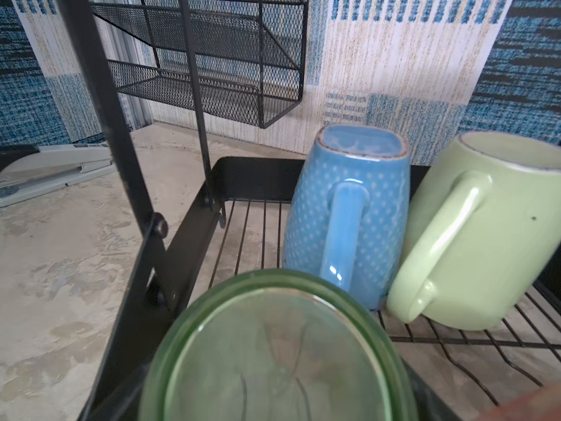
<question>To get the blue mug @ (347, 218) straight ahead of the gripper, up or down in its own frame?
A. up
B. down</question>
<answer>A</answer>
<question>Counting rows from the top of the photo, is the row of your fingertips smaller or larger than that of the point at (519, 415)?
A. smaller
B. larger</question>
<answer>A</answer>
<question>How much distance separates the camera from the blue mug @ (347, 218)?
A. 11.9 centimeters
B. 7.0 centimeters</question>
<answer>A</answer>
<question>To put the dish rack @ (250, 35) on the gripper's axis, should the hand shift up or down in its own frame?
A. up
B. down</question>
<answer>A</answer>
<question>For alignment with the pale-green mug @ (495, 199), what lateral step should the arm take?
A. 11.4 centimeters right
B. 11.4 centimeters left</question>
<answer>A</answer>
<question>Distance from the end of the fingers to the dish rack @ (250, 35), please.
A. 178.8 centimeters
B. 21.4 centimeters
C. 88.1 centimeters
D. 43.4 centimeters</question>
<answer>D</answer>
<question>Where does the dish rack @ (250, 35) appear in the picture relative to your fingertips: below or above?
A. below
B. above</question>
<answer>B</answer>
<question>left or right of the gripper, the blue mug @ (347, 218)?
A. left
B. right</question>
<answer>B</answer>
